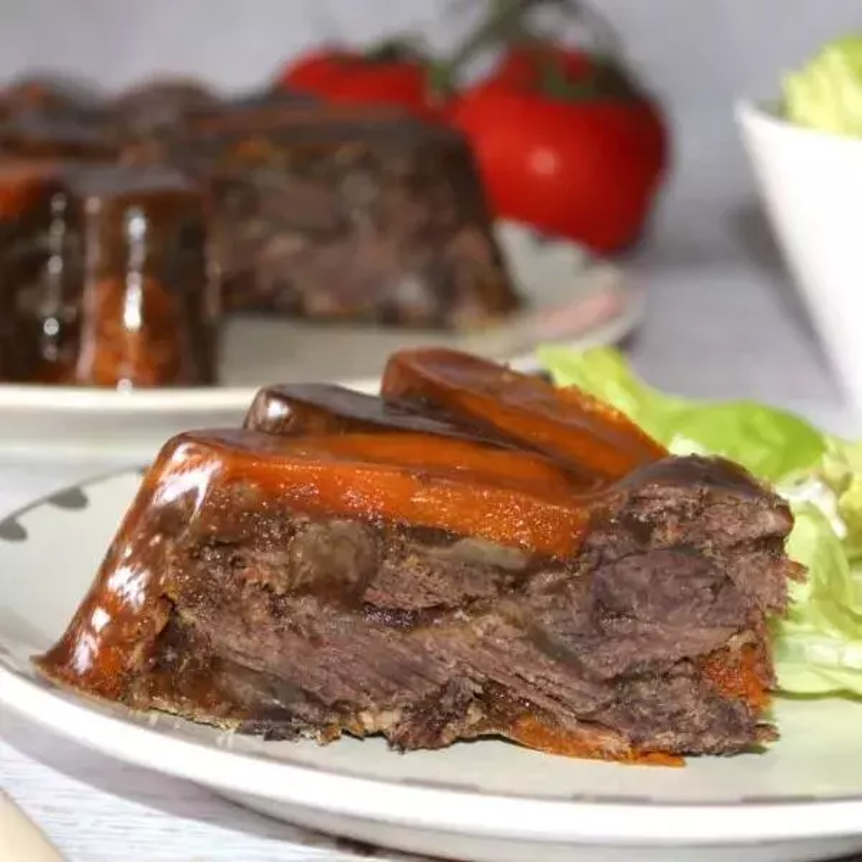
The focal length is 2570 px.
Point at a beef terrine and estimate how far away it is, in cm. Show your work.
Position in the image: (440, 582)
Edges: (101, 576), (785, 588)
Size in pixels = sqrt((785 - 101)^2 + (588 - 576)^2) = 684 px
Physical size ≈ 10.9 cm
Depth = focal length * physical size / size in pixels = 2570 * 10.9 / 684 = 41.0 cm
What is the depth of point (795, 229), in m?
0.527
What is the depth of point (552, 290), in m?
0.646
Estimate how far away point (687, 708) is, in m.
0.410
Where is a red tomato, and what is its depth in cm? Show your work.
Position in the image: (568, 161)
Edges: (454, 117), (654, 196)
Size in pixels = sqrt((654 - 454)^2 + (196 - 117)^2) = 215 px
Physical size ≈ 6.2 cm
Depth = focal length * physical size / size in pixels = 2570 * 6.2 / 215 = 74.1 cm
